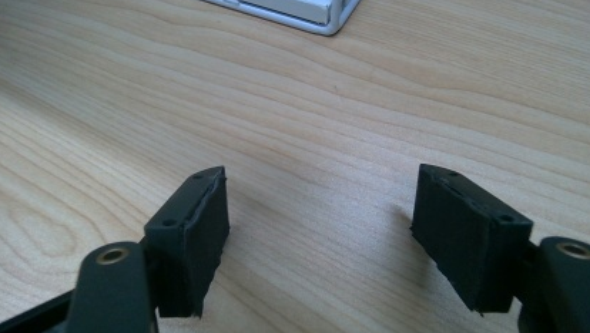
If I'm looking through this camera, how far away is point <241, 217>?
Approximately 4.3 inches.
What distance separates point <409, 124> from the camera?
Approximately 5.1 inches.
Give the 3D distance separating point <120, 252> and point <416, 171>.
Just about 4.0 inches.
Is point <120, 252> more remote from the camera than point <560, 144>? Write 1 for yes and 0 for no.
0
Give the depth of point <416, 171> relative to the camera.
Somewhere near 4.7 inches.
